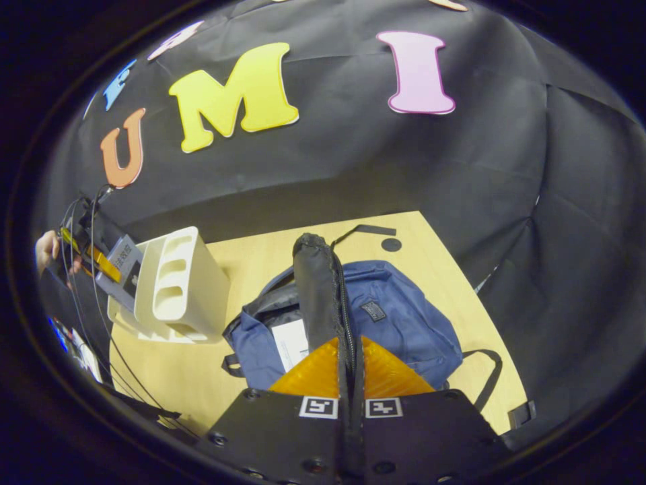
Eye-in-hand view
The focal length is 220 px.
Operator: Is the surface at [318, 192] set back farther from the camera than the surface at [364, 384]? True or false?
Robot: true
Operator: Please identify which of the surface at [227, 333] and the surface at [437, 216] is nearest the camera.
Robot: surface at [227, 333]
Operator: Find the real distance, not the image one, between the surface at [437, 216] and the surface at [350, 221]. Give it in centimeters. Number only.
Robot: 29.1
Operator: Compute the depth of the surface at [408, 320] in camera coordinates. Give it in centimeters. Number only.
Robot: 36.3
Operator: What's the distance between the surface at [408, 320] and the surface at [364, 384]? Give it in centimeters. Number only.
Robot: 32.8
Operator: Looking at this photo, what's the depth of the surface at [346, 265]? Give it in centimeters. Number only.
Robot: 51.7
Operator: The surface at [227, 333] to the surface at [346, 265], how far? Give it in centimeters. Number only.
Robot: 32.9
